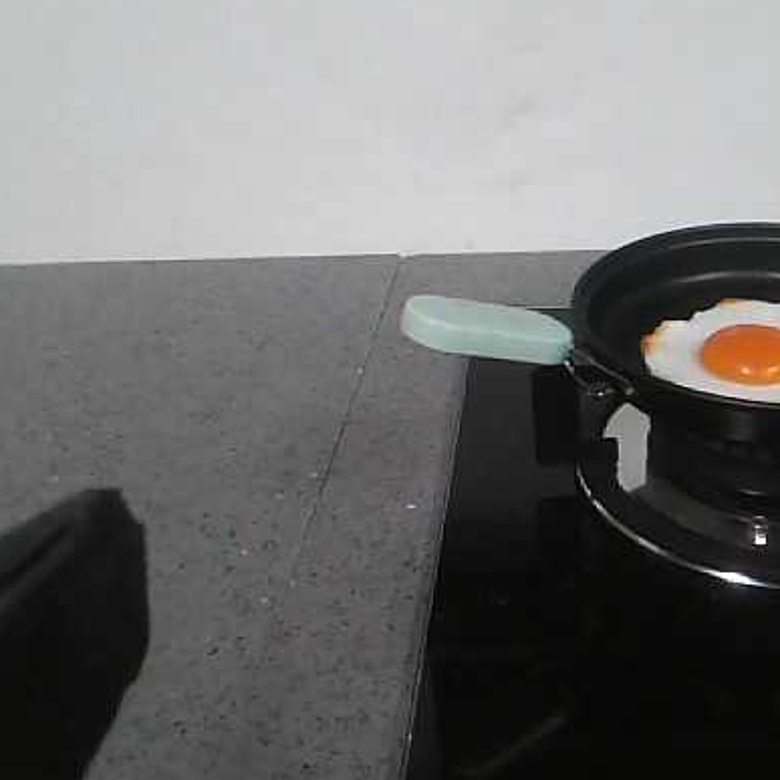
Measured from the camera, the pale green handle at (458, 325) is 33.9 cm away.
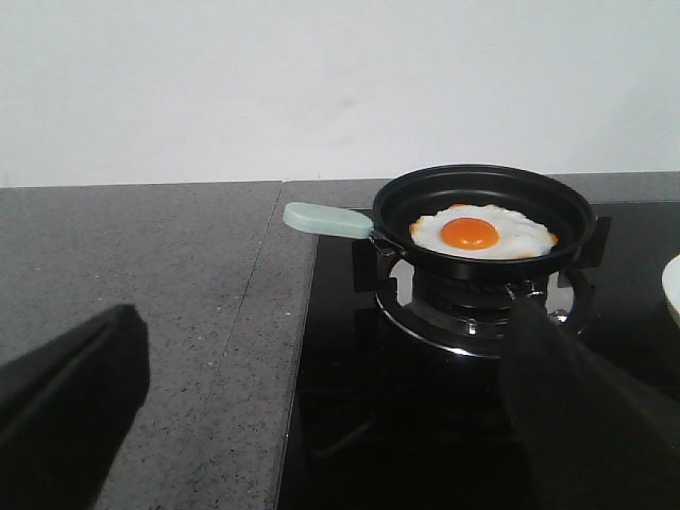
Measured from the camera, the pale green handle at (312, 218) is 33.8 cm away.
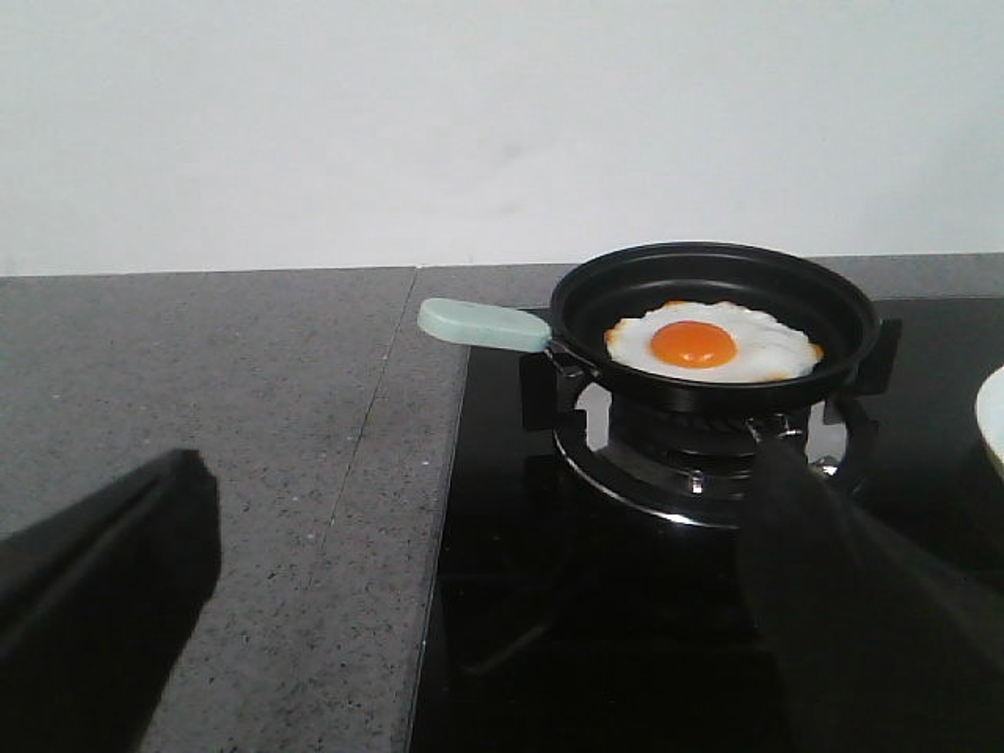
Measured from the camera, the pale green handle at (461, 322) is 33.8 cm away.
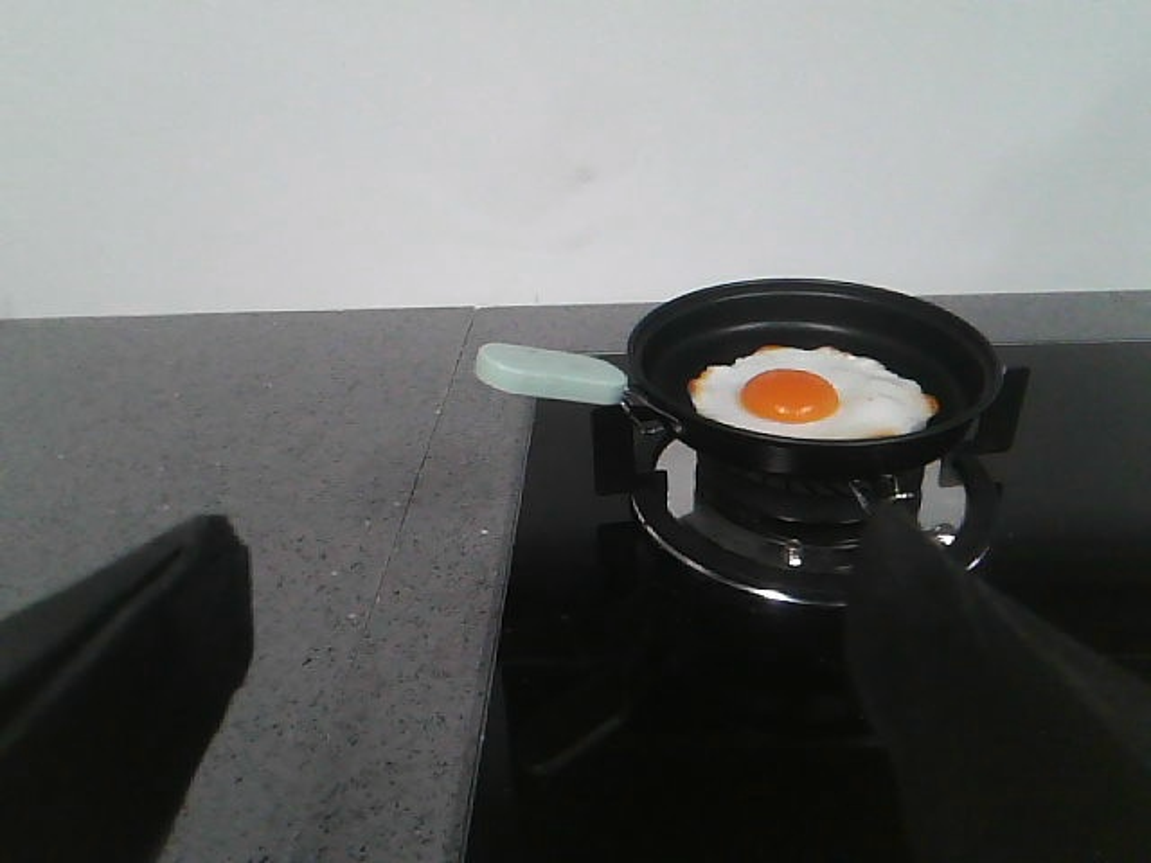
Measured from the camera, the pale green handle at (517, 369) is 33.8 cm away.
